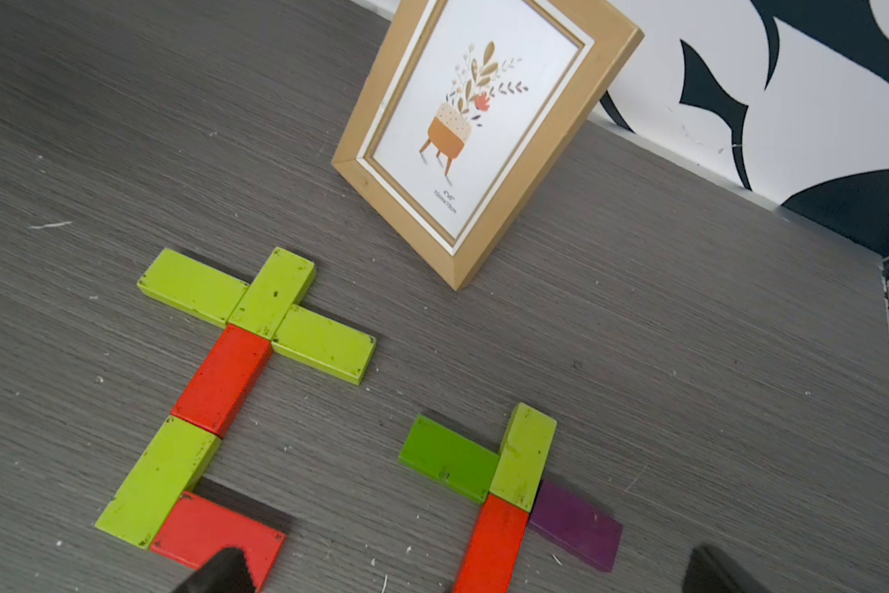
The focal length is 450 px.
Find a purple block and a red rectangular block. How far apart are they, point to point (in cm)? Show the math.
Purple block: pixel (565, 517), depth ≈ 28.5 cm
Red rectangular block: pixel (502, 520), depth ≈ 27.4 cm
Offset across the image ≈ 4.0 cm
Depth offset = 28.5 - 27.4 = 1.1 cm
Distance = √(offset across the image² + depth offset²) = √(4.0² + 1.1²) = 4.1 cm
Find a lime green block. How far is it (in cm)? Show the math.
Pixel: (173, 461)
Edges: (134, 466), (179, 497)
Size in the image = √((179 - 134)² + (497 - 466)²) = 55 px
Real size ≈ 2.9 cm
Distance = focal length × real size / size in the image = 450 × 2.9 / 55 = 23.7 cm
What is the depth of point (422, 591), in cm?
26.3
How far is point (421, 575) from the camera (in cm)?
26.6
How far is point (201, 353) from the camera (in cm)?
29.5
